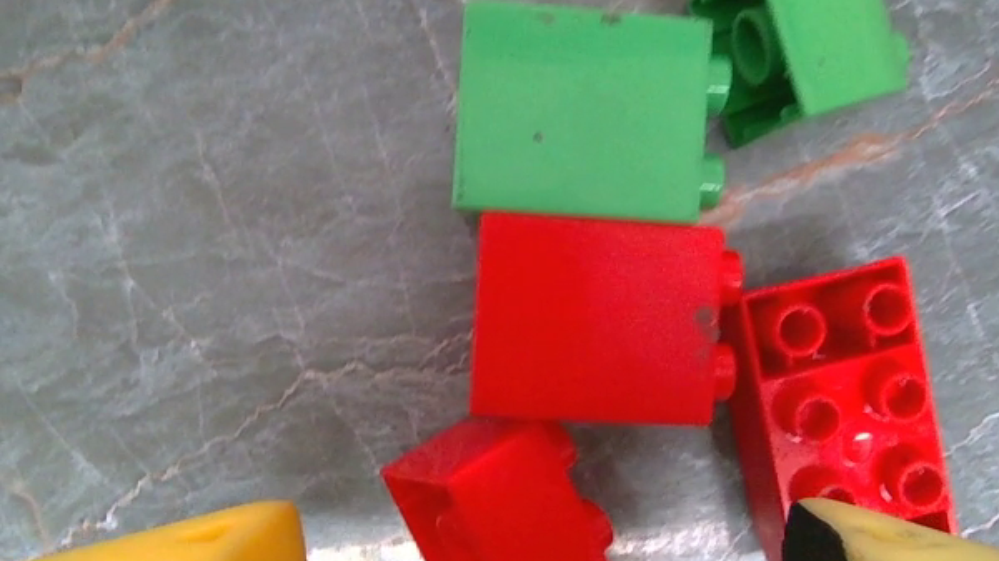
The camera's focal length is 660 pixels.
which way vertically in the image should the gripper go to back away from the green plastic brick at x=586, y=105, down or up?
Down.
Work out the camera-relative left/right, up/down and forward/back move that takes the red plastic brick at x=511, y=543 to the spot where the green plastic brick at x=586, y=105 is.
0.5 in to the right; 2.7 in up; 0.2 in back.
